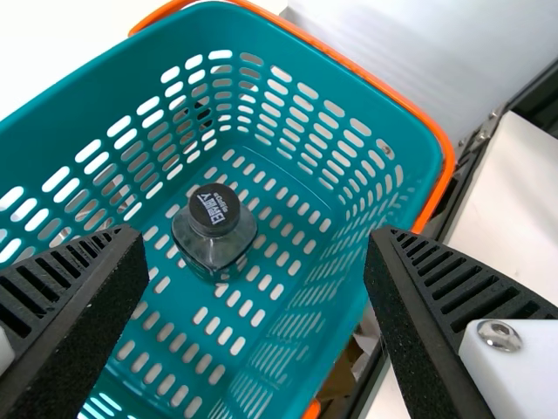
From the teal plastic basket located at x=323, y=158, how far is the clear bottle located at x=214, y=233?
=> approx. 20.3 cm
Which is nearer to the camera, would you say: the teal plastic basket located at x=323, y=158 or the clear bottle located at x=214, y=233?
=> the clear bottle
